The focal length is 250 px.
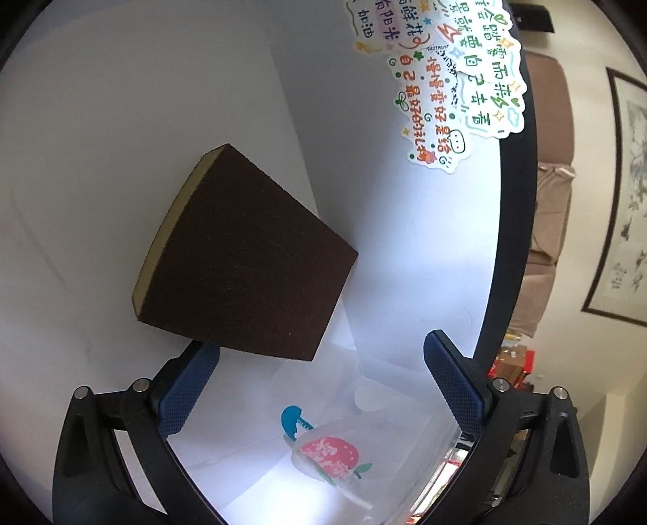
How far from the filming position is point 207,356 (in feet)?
0.32

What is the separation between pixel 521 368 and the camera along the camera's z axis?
135.3 cm

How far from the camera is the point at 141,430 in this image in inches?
1.69

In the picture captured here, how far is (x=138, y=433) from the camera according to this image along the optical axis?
0.04m

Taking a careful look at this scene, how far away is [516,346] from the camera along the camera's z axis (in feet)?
4.62

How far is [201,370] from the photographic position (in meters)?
0.09

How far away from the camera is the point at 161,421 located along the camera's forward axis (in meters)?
0.05

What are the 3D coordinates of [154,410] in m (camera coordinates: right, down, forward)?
(-0.053, 0.047, 0.055)

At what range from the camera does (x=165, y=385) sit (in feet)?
0.21

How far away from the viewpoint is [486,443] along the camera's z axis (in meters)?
0.04
